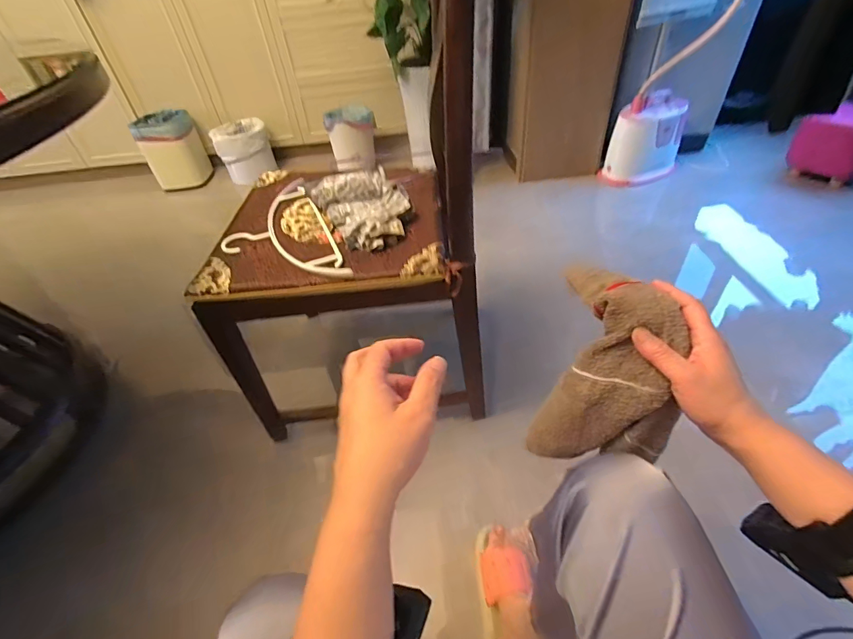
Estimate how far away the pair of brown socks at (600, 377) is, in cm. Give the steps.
Opposite edges: (608, 270), (562, 459)
True span ≈ 20.3 cm
Span in the image = √((608 - 562)² + (459 - 270)²) = 195 px
Focal length ≈ 410 px
Depth = focal length · true span / span in the image = 410 · 20.3 / 195 = 42.7 cm
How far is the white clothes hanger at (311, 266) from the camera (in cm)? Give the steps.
Opposite edges: (294, 181), (350, 278)
True span ≈ 21.3 cm
Span in the image = √((350 - 294)² + (278 - 181)²) = 112 px
Depth = focal length · true span / span in the image = 410 · 21.3 / 112 = 78.0 cm
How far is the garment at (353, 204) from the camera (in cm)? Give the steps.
Opposite edges: (327, 175), (383, 248)
True span ≈ 17.4 cm
Span in the image = √((383 - 327)² + (248 - 175)²) = 92 px
Depth = focal length · true span / span in the image = 410 · 17.4 / 92 = 77.5 cm
